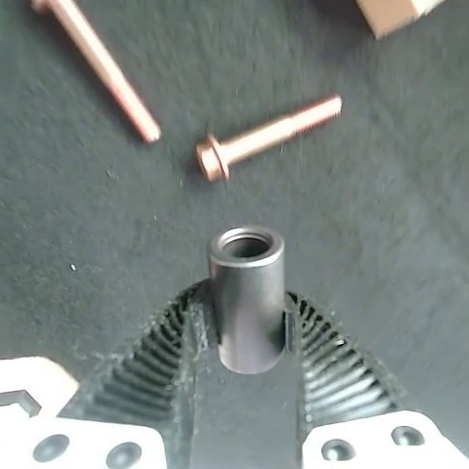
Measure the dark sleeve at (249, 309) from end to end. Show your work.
Actual size ≈ 4.0 cm
Edges: (244, 226), (254, 373)
Apparent size = √((254 − 244)² + (373 − 226)²) = 147 px
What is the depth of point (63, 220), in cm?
21.0
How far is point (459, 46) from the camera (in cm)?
24.3
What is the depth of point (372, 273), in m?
0.25
